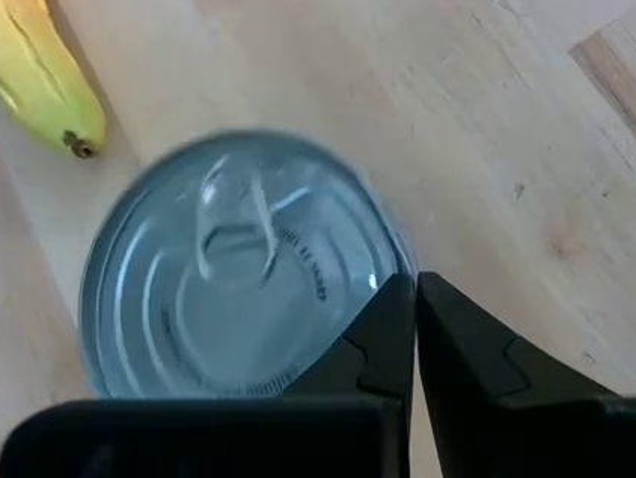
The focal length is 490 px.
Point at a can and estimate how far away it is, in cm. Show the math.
Location: (250, 249)
Edges: (92, 385), (347, 166)
Size in the image = √((347 - 92)² + (385 - 166)²) = 336 px
Real size ≈ 9.4 cm
Distance = focal length × real size / size in the image = 490 × 9.4 / 336 = 13.7 cm
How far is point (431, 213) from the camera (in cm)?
14.3
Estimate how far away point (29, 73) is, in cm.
14.6
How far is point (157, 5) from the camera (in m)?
0.17
